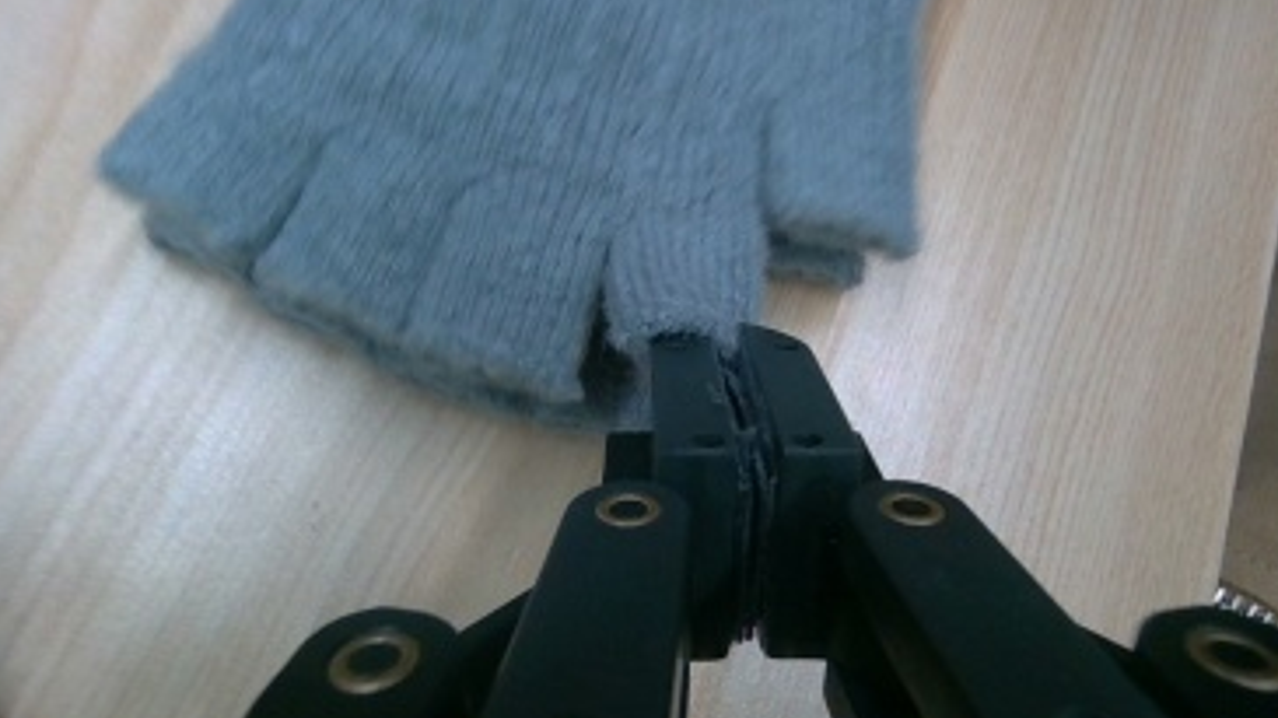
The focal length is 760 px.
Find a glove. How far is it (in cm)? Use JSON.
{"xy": [488, 169], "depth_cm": 11.5}
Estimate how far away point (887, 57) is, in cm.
14.1
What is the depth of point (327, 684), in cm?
5.8
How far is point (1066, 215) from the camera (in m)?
0.155
